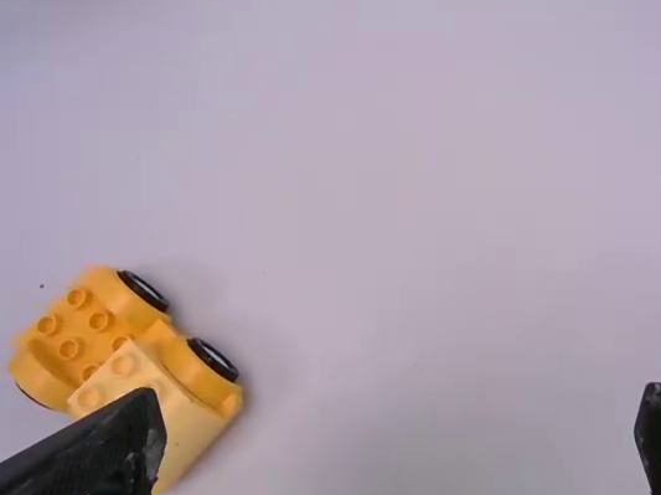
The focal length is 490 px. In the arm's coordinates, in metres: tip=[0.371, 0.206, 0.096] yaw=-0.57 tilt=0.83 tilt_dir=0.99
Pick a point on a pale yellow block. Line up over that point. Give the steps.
Pale yellow block: at (130, 369)
Going straight down, the gripper lands at: (401, 421)
Error right in the image ≈ -0.106 m
Error up in the image ≈ 0.019 m
Image right, in the arm's axes = (cos(yaw), sin(yaw)) = (cos(-0.57), sin(-0.57)) = (0.842, -0.540)
Image up, in the arm's axes = (-sin(yaw), cos(yaw)) = (0.540, 0.842)
Move = error right * image right + error up * image up = -0.106 * (0.842, -0.540) + 0.019 * (0.540, 0.842) = (-0.079, 0.073) m
Target = tip + move = (0.371, 0.206) + (-0.079, 0.073) = (0.292, 0.279) m
Length of the move = sqrt((-0.079)^2 + 0.073^2) = 0.108 m
Lined up already (within 0.02 m)? 0.108 >= 0.02, so no
